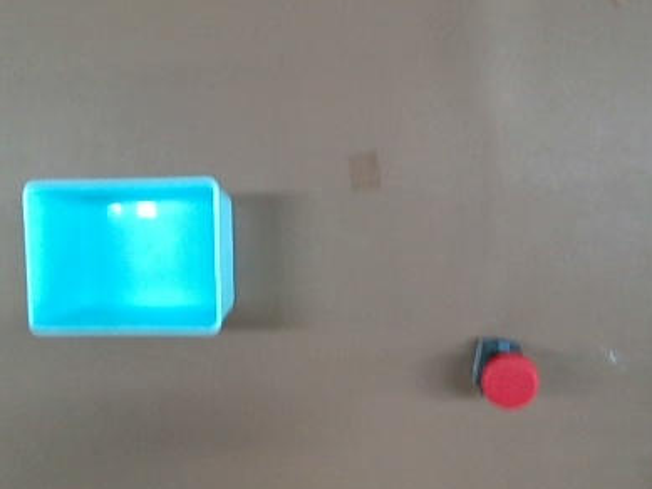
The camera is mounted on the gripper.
Prompt: Checking: how far is the point at (181, 342) from my camera right now in cm? Number only.
Response: 53.4

Prompt: Checking: how far is the point at (607, 285) from my camera right now in cm? Number only.
Response: 50.5

Prompt: Checking: how far is the point at (644, 79) from my camera right now in cm? Number only.
Response: 50.0

Prompt: Checking: how far is the point at (520, 426) from my camera right now in cm? Number only.
Response: 51.3

Prompt: Checking: how far is the point at (193, 471) from my camera right now in cm? Number only.
Response: 53.6

Prompt: Checking: how far is the point at (201, 478) from my camera right now in cm? Number only.
Response: 53.5

Prompt: Straight-line distance, the point at (607, 285) to the point at (505, 49) in cm? Number only.
Response: 20.0

